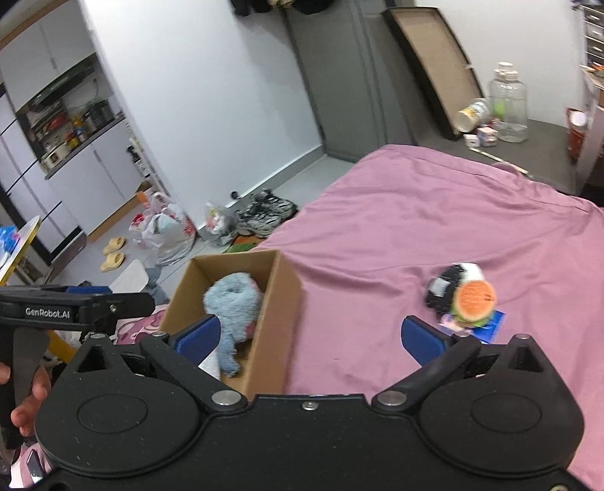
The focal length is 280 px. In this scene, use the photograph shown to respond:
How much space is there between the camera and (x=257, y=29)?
1099mm

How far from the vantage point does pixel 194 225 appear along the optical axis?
4.487 ft

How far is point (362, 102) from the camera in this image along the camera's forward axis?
48.85 inches

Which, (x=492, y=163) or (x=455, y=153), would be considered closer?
(x=492, y=163)

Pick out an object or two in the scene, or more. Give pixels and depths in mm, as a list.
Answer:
- burger-shaped soft toy (474, 302): 267 mm
- black-and-white plush (447, 287): 313 mm
- small blue packet (493, 327): 262 mm

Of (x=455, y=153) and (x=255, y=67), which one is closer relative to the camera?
(x=455, y=153)

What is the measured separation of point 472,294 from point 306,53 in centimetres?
148.0

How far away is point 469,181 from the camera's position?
0.460 metres

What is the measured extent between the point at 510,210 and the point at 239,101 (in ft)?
4.232

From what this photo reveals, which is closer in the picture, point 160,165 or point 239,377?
point 239,377

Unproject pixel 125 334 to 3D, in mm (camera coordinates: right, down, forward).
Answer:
(-749, 349, 931)

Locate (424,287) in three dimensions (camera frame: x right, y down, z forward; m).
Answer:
(0.155, 0.052, 0.357)

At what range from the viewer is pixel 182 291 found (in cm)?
37.3

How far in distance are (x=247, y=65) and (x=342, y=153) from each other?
0.761 metres

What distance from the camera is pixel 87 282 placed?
4.805 feet

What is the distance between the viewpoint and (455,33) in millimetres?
677

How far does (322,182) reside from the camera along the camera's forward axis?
1.509m

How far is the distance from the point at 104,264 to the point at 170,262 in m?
0.708
